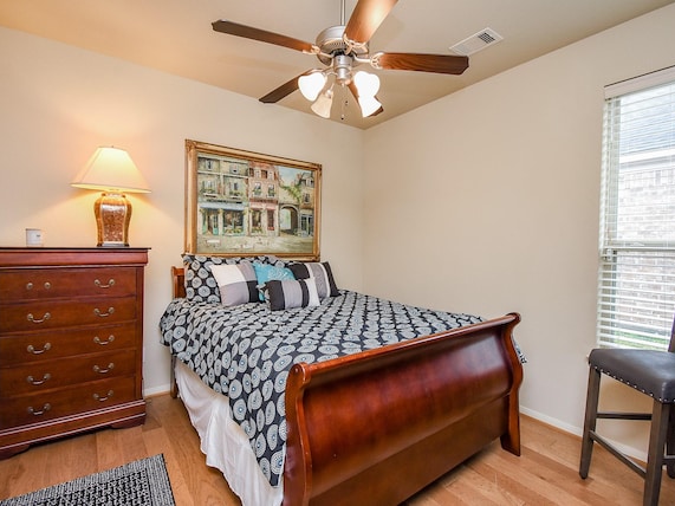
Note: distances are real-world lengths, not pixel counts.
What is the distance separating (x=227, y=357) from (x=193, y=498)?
671mm

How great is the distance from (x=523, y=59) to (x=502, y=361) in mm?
2077

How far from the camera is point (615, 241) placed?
6.95 feet

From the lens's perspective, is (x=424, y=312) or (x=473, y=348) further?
(x=424, y=312)

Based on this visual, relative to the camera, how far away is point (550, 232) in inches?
94.8

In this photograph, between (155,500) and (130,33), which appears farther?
(130,33)

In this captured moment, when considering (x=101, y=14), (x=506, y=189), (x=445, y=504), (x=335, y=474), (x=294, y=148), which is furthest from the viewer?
(x=294, y=148)

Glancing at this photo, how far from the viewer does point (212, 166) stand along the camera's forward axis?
3086 mm

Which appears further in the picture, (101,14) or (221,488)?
(101,14)

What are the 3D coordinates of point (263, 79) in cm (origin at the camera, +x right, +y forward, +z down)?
(-60, 290, -140)

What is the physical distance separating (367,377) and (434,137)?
2.49 metres

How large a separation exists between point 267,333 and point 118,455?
4.00 ft

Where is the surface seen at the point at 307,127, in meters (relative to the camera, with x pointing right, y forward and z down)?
(-0.29, 3.66, -1.28)

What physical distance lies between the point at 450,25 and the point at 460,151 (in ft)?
3.52

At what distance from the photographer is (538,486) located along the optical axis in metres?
1.80

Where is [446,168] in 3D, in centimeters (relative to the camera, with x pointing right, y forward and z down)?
(97, 312, -75)

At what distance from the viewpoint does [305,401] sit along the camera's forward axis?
49.8 inches

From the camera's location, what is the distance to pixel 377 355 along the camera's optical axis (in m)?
1.37

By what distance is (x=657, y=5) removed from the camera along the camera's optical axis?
6.16ft

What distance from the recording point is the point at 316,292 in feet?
8.94

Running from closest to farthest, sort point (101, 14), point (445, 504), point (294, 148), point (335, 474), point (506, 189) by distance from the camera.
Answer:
1. point (335, 474)
2. point (445, 504)
3. point (101, 14)
4. point (506, 189)
5. point (294, 148)

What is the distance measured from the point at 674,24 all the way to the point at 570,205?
1.05 m

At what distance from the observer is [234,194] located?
3.21 meters
